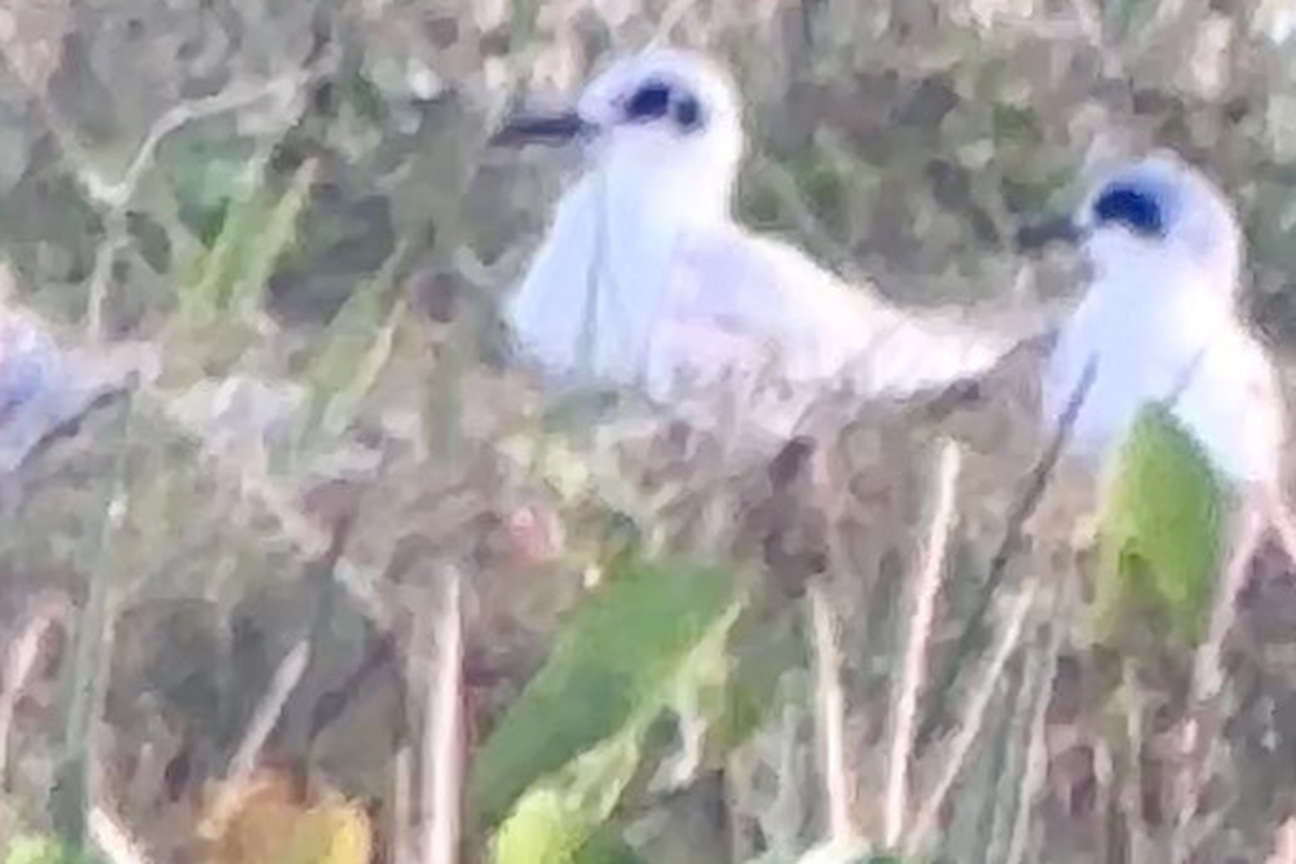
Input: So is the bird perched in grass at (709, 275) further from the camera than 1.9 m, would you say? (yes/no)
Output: Yes.
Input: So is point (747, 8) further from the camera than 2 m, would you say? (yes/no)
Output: Yes.
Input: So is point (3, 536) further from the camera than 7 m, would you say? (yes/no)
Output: No.
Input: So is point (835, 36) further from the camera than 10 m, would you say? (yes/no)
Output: No.
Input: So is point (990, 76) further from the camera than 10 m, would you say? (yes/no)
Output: No.
